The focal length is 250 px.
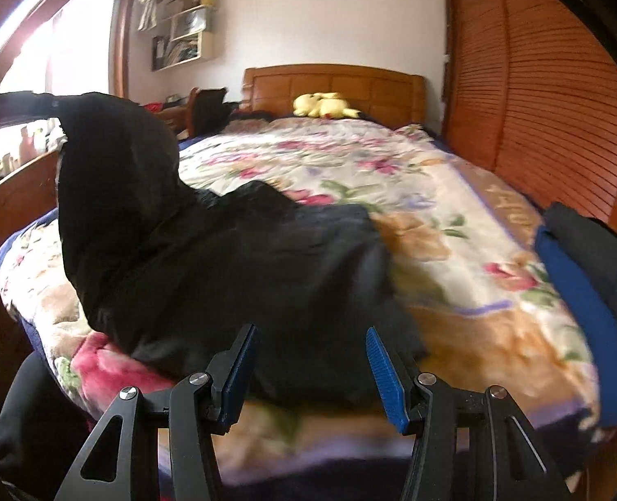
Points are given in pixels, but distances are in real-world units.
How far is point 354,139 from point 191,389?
53.79 inches

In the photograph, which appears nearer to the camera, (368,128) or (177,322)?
(177,322)

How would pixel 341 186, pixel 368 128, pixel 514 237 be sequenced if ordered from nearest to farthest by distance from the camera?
pixel 514 237 < pixel 341 186 < pixel 368 128

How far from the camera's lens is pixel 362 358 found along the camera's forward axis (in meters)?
0.164

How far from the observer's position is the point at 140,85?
1.406m

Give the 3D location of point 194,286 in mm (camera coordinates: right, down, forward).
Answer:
(-99, 30, 203)

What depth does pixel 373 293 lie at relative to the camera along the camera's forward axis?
8.03 inches

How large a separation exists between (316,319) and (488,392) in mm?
142

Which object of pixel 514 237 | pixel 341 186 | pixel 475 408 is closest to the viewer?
pixel 475 408

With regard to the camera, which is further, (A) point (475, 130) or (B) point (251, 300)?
(A) point (475, 130)

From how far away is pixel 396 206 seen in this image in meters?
0.520

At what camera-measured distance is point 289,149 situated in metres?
1.001

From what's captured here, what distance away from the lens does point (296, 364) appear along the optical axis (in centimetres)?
16.4

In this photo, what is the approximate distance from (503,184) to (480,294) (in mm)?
546

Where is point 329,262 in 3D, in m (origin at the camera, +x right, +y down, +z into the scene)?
(0.020, 0.011, 0.237)

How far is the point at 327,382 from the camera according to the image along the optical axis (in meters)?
0.154

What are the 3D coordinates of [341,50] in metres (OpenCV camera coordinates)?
(0.249, -1.603, 1.539)

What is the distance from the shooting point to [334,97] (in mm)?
1594

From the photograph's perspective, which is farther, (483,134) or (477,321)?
(483,134)

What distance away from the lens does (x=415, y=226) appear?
449 mm

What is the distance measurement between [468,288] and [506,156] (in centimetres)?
87.5

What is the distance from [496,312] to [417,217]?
0.950 feet

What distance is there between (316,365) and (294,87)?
6.773ft
